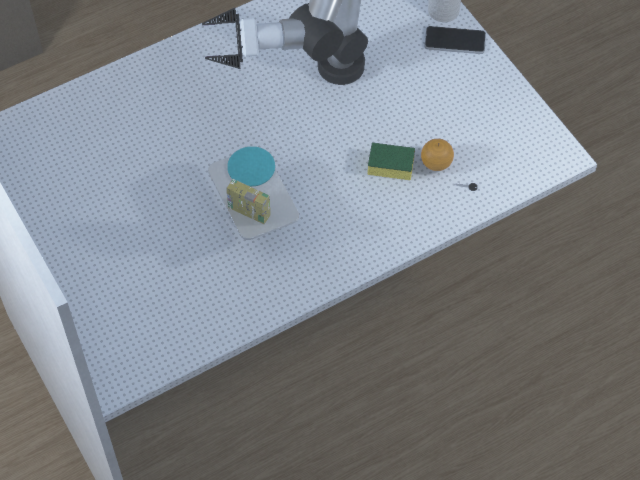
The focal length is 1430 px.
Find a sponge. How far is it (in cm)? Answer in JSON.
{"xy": [391, 161], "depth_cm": 315.0}
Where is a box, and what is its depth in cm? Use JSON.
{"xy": [248, 201], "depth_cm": 295.9}
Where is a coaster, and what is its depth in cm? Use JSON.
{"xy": [251, 166], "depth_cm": 307.9}
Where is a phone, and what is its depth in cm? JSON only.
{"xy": [455, 40], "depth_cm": 337.2}
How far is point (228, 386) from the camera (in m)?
3.842
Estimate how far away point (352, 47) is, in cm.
321.9
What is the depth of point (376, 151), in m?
3.165
